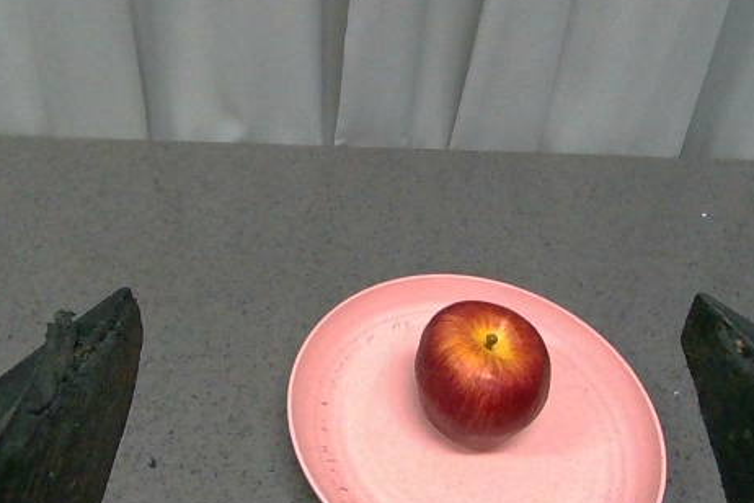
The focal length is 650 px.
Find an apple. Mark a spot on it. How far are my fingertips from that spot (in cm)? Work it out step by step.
Where the fingertips would meet: at (412, 313), depth ≈ 10.2 cm
Apple: at (482, 371), depth ≈ 35.9 cm
Ahead = object depth − fingertip depth = 35.9 − 10.2 = 25.7 cm
Right of the fingertips ≈ 6.5 cm
Down from the fingertips ≈ 7.9 cm
Straight-line distance = √(ahead² + right² + down²) = √(25.7² + 6.5² + 7.9²) = 27.7 cm
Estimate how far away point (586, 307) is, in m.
0.515
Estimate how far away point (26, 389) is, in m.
0.074
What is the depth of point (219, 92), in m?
0.674
